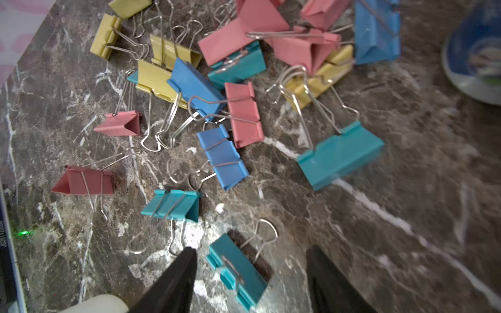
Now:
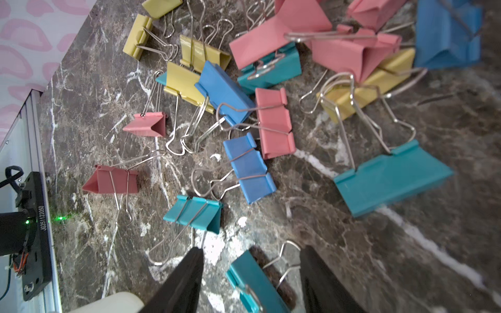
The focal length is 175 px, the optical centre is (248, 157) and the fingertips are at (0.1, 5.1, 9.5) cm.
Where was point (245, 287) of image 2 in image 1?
[225, 266]
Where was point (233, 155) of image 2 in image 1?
[207, 145]
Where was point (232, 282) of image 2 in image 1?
[212, 265]
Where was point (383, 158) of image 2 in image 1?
[334, 137]
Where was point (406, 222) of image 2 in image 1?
[356, 189]
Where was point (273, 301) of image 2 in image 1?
[251, 275]
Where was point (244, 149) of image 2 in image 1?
[218, 139]
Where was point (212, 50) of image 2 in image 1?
[183, 49]
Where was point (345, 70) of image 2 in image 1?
[299, 63]
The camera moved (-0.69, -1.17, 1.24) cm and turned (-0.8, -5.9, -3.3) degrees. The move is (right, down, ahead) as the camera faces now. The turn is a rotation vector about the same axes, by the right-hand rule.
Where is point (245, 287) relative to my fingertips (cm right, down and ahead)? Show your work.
In image 1: (225, 266)
Lens distortion: small
Corrected for the turn = (225, 266) rotated by (0.8, 5.9, 3.3) degrees = (237, 261)
Disparity in y = 261 - 287 = -26 px
Pixels from centre = 261 - 157 = 104 px
Depth = (focal length · move down - pixels from centre · move ahead) / disparity = (175 · (-1.17) - 104 · 1.24) / (-26) = (-204.75 - 128.96) / (-26) = -333.71 / (-26) = 12.8 cm
Right of the camera ≈ -0.2 cm
Down from the camera ≈ 8.9 cm
From the fingertips = (right, down, depth) - fingertips = (-0.2, 8.9, 12.8) - (0.1, 5.1, 9.5) = (-0.3, 3.8, 3.3) cm
Between the fingers? no
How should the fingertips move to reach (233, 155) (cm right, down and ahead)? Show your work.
In image 1: (207, 145)
Lens distortion: small
Corrected for the turn = (207, 145) rotated by (0.8, 5.9, 3.3) degrees = (226, 141)
Disparity in y = 141 - 155 = -14 px
Pixels from centre = 141 - 157 = -16 px
Depth = (focal length · move down - pixels from centre · move ahead) / disparity = (175 · (-1.17) - (-16) · 1.24) / (-14) = (-204.75 - (-19.84)) / (-14) = -184.91 / (-14) = 13.2 cm
Right of the camera = (x - centre x) · depth / focal length = (233 - 248) · 13.2 / 175 = -1.1 cm
Down from the camera = (y - centre y) · depth / focal length = (155 - 157) · 13.2 / 175 = -0.2 cm
From the fingertips = (right, down, depth) - fingertips = (-1.1, -0.2, 13.2) - (0.1, 5.1, 9.5) = (-1.2, -5.3, 3.7) cm
Between the fingers? no
